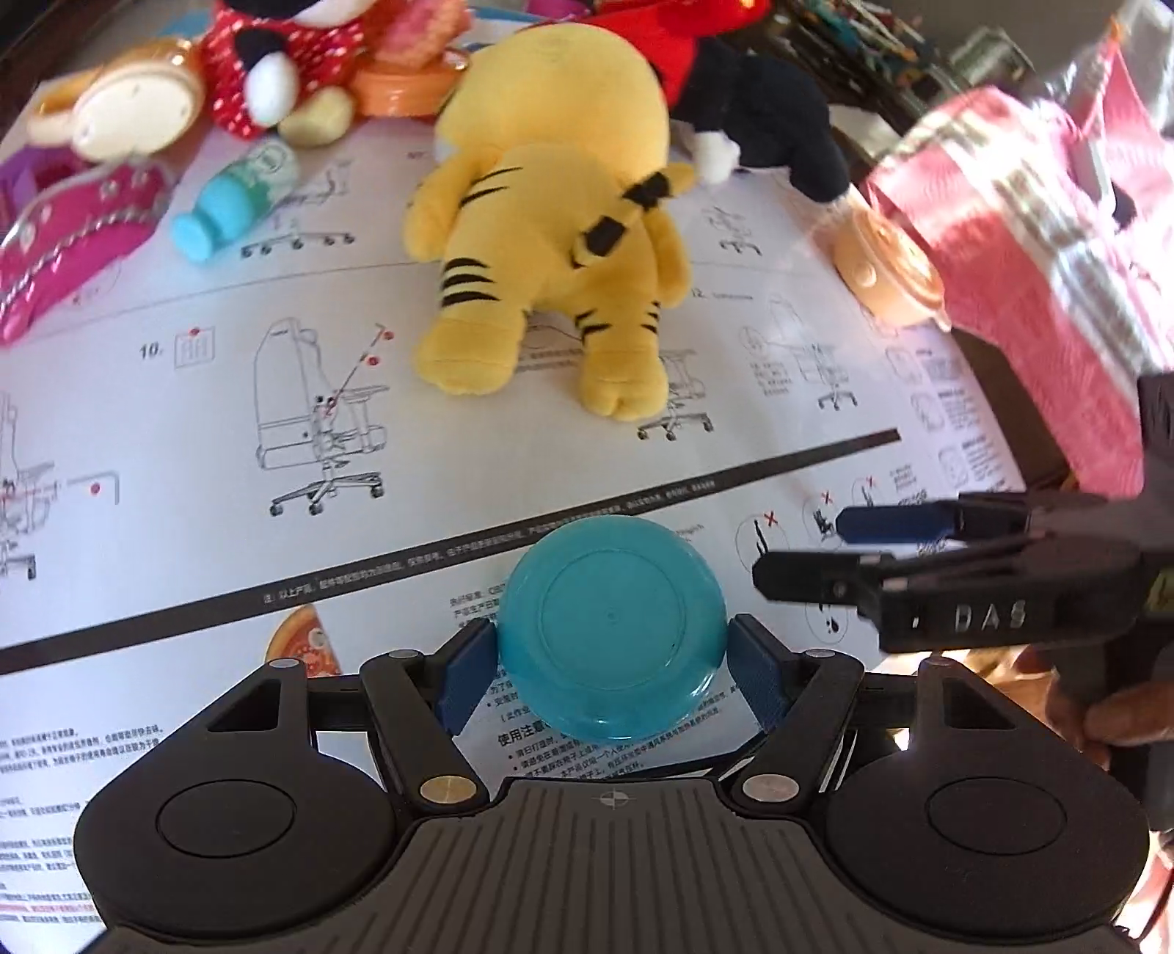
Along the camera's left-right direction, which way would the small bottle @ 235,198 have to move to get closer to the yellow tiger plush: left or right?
Right.
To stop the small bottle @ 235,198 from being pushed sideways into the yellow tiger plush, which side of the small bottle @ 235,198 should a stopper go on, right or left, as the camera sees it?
Right.
